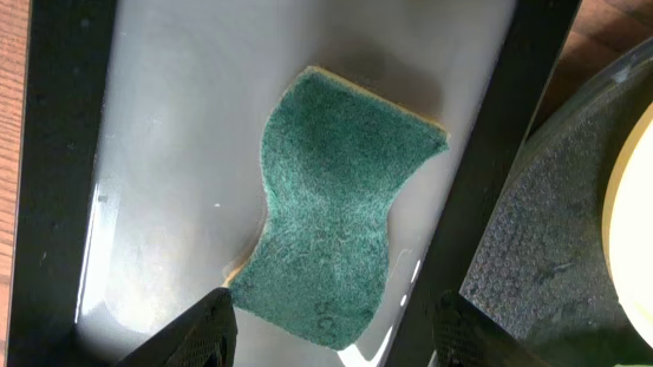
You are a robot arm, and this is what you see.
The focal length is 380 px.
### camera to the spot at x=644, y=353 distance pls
around 0.206 metres

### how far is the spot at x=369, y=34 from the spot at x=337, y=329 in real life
around 0.136 metres

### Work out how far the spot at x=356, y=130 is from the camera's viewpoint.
around 0.153 metres

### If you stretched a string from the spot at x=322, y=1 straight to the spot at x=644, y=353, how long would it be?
around 0.249 metres

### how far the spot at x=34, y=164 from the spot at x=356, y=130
around 0.132 metres

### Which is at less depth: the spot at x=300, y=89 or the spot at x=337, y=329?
the spot at x=300, y=89

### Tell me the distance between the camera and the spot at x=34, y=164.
around 0.158 metres

